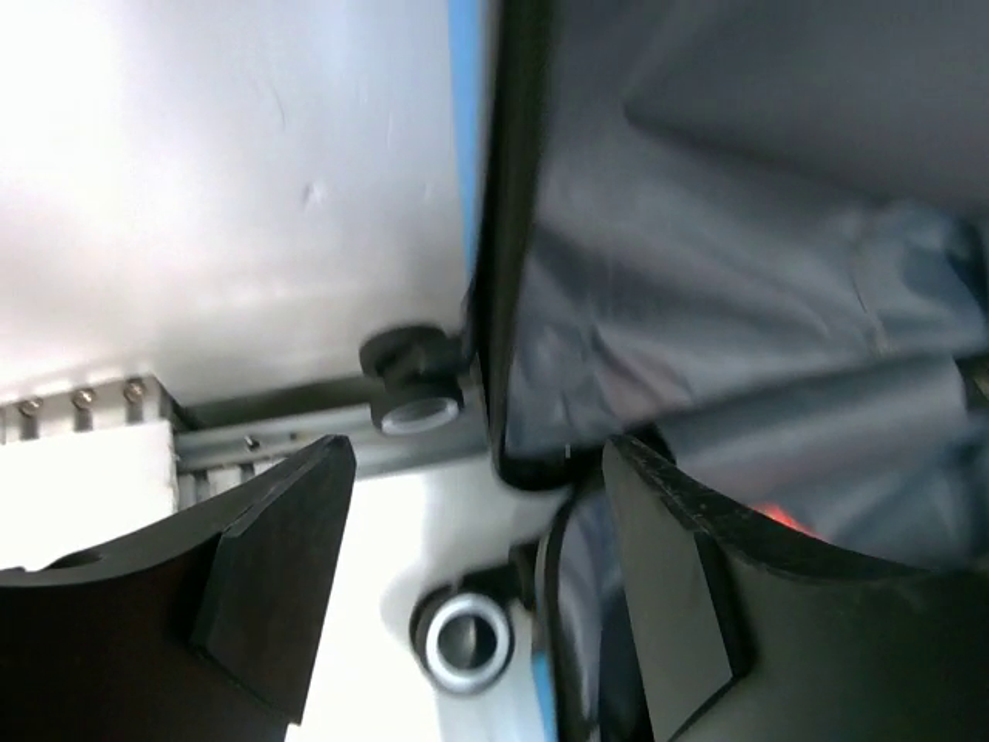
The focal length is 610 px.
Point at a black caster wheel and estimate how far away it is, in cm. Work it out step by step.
Pixel: (461, 626)
Edges: (462, 591), (462, 694)
Span in pixels = 694 − 591 = 103 px
Actual span ≈ 5.8 cm
Distance = focal length × actual span / span in pixels = 610 × 5.8 / 103 = 34.3 cm
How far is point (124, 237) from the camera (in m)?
0.269
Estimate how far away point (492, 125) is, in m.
0.197
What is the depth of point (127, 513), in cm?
36.1
